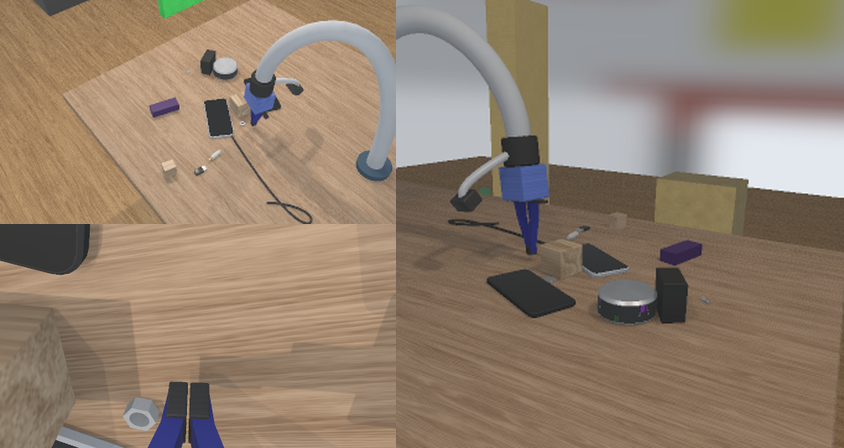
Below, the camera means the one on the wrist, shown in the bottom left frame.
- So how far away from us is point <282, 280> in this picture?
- 13.0 centimetres
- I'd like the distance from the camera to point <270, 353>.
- 14.9 centimetres
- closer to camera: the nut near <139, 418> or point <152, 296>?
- point <152, 296>
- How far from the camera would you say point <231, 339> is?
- 14.8 centimetres
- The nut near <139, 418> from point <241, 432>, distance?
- 4.6 centimetres
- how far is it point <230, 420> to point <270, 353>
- 4.1 centimetres
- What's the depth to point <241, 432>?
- 17.8 centimetres
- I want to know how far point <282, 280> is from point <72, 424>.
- 12.4 centimetres
